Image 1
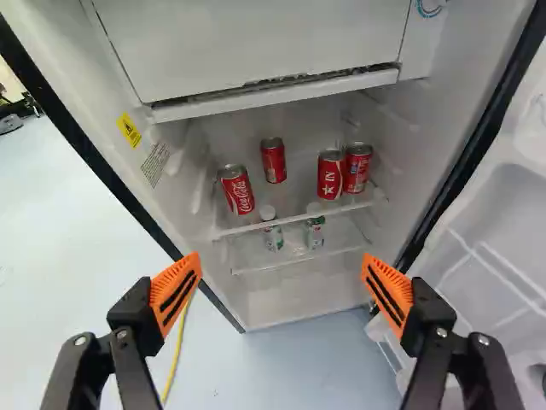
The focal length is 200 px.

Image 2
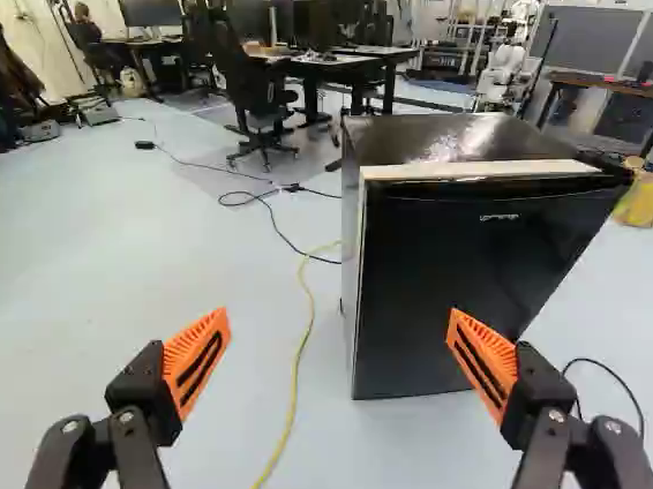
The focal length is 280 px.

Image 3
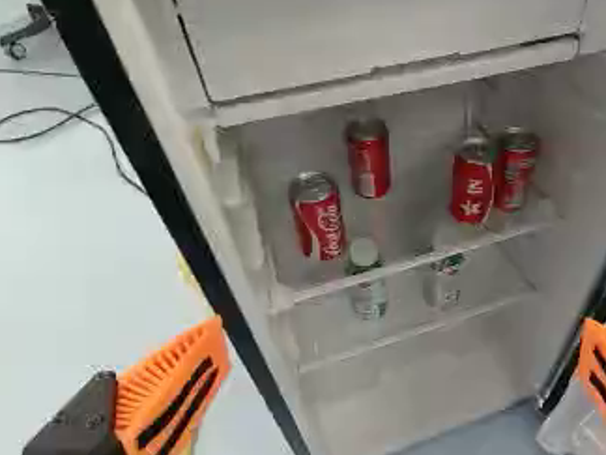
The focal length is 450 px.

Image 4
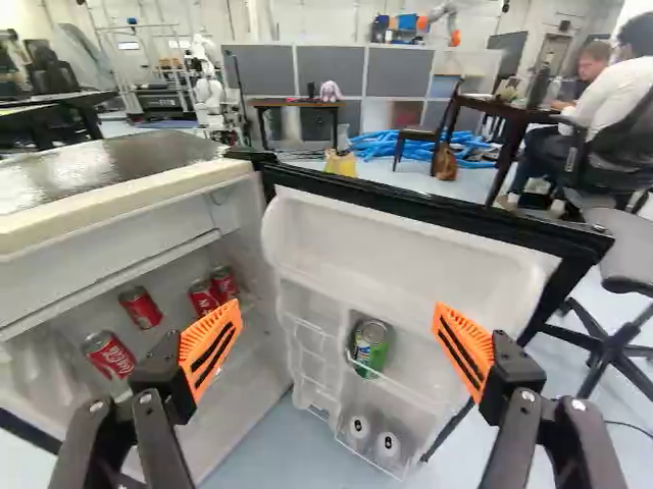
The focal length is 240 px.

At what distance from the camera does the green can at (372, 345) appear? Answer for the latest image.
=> It's roughly 0.435 meters from the lens.
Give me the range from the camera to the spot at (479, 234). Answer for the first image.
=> Roughly 0.226 meters from the viewpoint.
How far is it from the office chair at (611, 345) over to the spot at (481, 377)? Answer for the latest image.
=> I get 1.196 meters.
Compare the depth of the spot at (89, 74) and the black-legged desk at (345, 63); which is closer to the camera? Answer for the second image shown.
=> Pretty sure it's the black-legged desk at (345, 63).
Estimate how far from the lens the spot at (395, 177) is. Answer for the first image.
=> Around 0.405 meters.
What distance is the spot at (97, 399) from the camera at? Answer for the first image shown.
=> It's 0.093 meters away.
